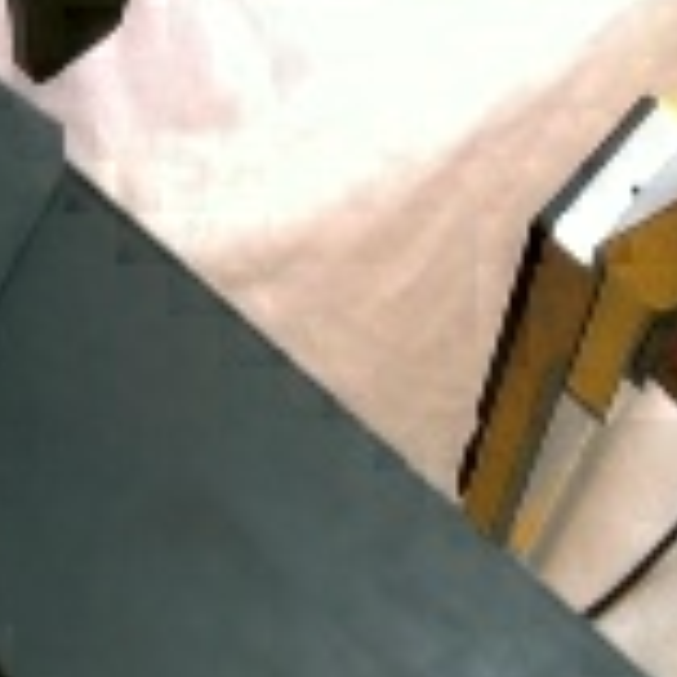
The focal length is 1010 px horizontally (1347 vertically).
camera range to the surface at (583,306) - 10.8 cm
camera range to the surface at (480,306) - 58.4 cm
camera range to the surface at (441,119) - 59.9 cm
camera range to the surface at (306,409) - 51.8 cm
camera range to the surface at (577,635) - 45.4 cm
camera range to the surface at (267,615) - 44.1 cm
